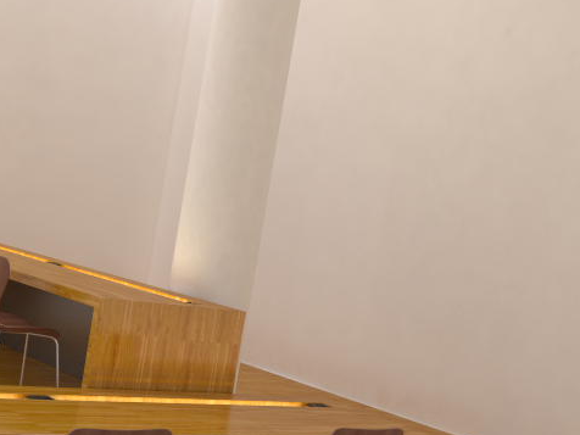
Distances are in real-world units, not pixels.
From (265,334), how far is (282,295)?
0.32 metres

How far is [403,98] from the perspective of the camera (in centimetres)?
689

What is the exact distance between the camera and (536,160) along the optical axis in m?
6.01

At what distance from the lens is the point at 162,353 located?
15.4ft

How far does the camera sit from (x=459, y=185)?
6422 millimetres

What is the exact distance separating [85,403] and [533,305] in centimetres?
278

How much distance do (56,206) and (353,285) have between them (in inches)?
103

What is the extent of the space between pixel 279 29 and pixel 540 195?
5.66 ft

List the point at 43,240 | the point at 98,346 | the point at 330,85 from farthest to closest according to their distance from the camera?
the point at 43,240, the point at 330,85, the point at 98,346

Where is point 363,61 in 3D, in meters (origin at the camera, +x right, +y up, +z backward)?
(0.49, 1.03, -7.23)

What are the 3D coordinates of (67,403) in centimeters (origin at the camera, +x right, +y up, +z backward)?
(-84, -70, -405)

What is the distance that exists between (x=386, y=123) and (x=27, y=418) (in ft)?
12.6

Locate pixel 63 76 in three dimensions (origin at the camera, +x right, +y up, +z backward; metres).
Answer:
(-1.70, 1.06, -8.26)

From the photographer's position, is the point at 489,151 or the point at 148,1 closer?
the point at 489,151

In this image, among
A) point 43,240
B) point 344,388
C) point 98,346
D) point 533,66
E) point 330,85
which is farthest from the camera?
point 43,240

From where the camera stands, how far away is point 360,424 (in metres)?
4.65

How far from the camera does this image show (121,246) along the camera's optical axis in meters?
8.71

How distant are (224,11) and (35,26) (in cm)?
308

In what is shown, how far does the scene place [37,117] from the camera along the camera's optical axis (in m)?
8.16

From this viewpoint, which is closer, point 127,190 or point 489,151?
point 489,151

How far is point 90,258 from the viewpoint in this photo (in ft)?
28.0

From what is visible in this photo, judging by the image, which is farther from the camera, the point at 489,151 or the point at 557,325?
the point at 489,151

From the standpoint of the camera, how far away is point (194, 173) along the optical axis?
546 cm
